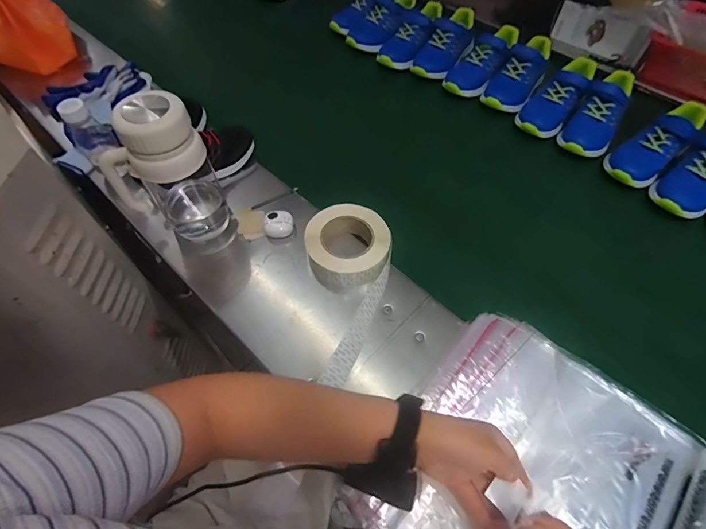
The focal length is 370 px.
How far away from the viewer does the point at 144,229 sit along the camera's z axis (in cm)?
77.9

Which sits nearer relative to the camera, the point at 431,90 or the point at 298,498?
the point at 298,498

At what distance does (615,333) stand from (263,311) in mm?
677

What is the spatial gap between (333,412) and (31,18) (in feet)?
3.933

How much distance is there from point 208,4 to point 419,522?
151.3 cm

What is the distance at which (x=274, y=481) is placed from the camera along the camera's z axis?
41.1cm

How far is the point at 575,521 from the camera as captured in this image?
364mm

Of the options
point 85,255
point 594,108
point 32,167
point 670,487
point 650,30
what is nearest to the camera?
point 670,487

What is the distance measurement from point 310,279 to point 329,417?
0.280 metres

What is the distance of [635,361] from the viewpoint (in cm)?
69.6

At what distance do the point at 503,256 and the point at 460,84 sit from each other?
0.415m

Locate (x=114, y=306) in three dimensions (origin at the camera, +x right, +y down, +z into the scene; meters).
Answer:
(-0.418, 0.074, 0.655)

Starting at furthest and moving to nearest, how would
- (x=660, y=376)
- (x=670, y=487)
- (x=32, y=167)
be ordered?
(x=660, y=376) > (x=32, y=167) > (x=670, y=487)

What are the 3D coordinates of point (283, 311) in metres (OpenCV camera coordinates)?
(-0.102, 0.069, 0.547)

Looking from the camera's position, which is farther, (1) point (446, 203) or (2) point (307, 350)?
(1) point (446, 203)

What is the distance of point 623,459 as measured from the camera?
1.281ft

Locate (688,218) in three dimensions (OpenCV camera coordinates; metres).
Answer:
(0.590, -0.081, 0.657)

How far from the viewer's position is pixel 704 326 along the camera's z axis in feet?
2.104

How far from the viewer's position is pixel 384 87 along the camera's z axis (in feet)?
3.165

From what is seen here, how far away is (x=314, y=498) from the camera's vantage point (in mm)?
487

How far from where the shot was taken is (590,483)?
38.1 cm

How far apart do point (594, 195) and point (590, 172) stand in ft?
0.158

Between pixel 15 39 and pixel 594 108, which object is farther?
pixel 15 39
